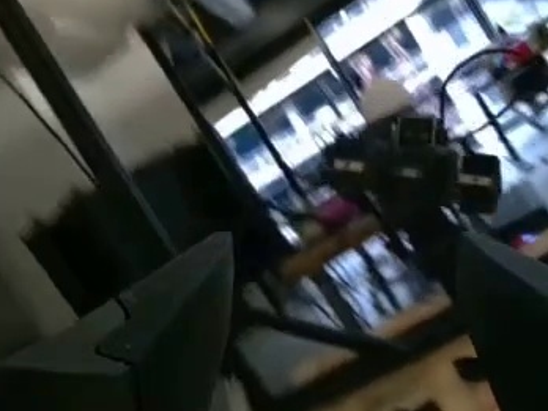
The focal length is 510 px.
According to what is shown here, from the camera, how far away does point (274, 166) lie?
4478 mm

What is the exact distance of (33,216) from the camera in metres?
4.076

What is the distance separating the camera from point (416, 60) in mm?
4394

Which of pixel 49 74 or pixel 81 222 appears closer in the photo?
pixel 49 74

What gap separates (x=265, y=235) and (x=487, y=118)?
2577 mm

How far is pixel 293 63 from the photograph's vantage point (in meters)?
4.629

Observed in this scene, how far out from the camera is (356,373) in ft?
2.552

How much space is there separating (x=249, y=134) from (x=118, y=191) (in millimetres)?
3783

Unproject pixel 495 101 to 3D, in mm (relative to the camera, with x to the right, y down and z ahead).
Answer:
(1830, -858, 4065)

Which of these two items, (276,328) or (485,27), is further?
(485,27)

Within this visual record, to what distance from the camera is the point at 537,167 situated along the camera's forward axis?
11.465 ft

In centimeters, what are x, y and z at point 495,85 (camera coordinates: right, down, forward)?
(182.7, -98.6, 404.9)

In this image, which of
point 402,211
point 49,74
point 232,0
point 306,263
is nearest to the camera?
point 402,211

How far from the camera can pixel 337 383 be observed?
31.01 inches

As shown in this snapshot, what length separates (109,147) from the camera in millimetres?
760

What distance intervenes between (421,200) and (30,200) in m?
4.081

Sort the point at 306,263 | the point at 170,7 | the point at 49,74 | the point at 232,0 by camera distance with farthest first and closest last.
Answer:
the point at 170,7, the point at 232,0, the point at 306,263, the point at 49,74

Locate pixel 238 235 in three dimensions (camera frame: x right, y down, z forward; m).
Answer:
(-0.157, 0.133, 2.380)

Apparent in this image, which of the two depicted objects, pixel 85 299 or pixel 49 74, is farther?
pixel 85 299

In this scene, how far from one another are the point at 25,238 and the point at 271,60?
8.327 feet

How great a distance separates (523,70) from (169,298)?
4.539m

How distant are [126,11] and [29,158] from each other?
4.457 feet

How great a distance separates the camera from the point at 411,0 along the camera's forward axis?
4336 millimetres
